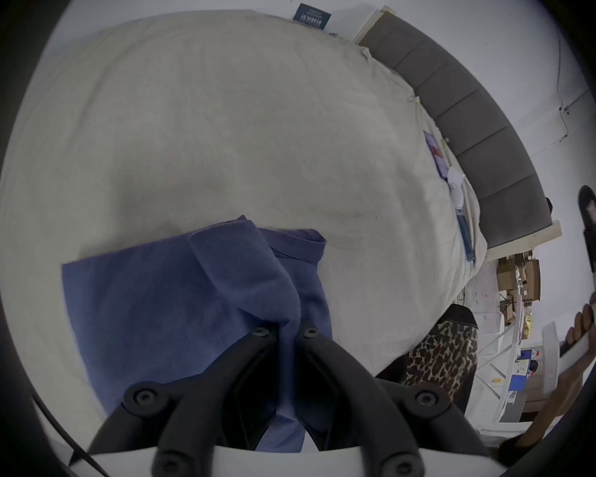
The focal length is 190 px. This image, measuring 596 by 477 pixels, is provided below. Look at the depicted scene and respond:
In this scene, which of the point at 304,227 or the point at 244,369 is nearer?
the point at 244,369

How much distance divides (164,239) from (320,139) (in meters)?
0.235

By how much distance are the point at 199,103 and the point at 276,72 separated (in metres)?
0.173

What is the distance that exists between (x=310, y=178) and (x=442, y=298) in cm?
34.3

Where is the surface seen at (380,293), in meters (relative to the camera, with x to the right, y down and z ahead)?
(0.108, 0.071, 0.232)

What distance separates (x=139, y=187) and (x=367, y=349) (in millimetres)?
312

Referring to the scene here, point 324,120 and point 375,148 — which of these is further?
point 375,148

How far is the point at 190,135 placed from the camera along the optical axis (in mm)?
172

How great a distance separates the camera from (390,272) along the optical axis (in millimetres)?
248

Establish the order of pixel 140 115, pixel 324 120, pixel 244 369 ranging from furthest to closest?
pixel 324 120
pixel 140 115
pixel 244 369

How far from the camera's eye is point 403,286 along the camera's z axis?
0.257 meters

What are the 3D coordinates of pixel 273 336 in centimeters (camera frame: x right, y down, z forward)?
(-1.2, 4.9, 8.7)

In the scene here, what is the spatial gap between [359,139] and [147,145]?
31.5 centimetres

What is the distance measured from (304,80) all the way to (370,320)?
417 mm

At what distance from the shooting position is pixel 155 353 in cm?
10.4

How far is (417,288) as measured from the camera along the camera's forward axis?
271mm

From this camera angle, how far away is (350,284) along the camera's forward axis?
214 millimetres

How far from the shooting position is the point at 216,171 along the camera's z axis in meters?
0.177

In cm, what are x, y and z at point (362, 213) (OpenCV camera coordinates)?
(8.8, -3.3, 25.0)

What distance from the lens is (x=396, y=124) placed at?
1.262 feet

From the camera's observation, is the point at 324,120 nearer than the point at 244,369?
No

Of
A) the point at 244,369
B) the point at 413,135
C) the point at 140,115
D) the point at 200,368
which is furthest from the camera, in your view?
the point at 413,135

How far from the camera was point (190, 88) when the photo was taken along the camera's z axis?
18.4 cm
